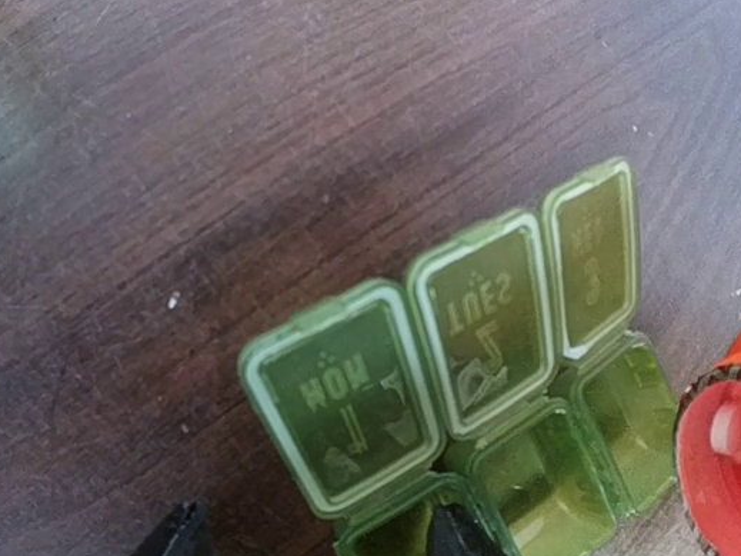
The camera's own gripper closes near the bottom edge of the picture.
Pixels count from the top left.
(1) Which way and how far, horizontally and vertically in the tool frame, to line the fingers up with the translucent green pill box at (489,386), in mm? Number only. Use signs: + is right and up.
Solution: [32, 32]
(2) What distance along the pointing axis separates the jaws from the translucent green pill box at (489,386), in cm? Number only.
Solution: 0.9
